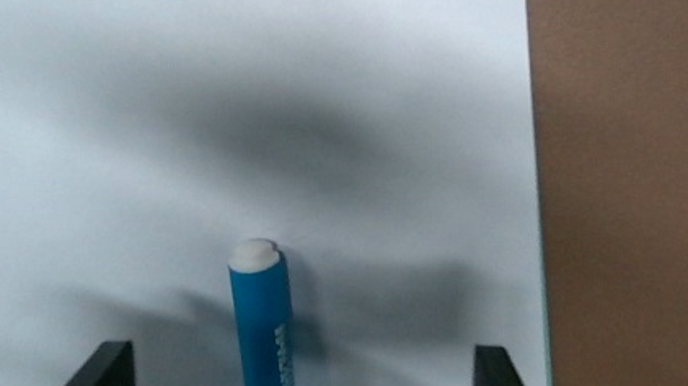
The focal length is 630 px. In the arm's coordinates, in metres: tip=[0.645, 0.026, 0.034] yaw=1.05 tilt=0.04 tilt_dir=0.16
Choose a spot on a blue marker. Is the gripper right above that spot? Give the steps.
Blue marker: pixel (258, 264)
Spot straight below the gripper: (312, 308)
Offset right in the image ≈ -0.015 m
Offset up in the image ≈ 0.019 m
Image right, in the arm's axes = (cos(yaw), sin(yaw)) = (cos(1.05), sin(1.05)) = (0.498, 0.867)
Image up, in the arm's axes = (-sin(yaw), cos(yaw)) = (-0.867, 0.498)
Move = offset right × image right + offset up × image up = -0.015 × (0.498, 0.867) + 0.019 × (-0.867, 0.498) = (-0.024, -0.004) m
Goal = tip + move = (0.645, 0.026) + (-0.024, -0.004) = (0.621, 0.022) m
Distance to move = √((-0.024)² + (-0.004)²) = 0.024 m
Lined up (within 0.02 m)? 0.024 ≥ 0.02, so no
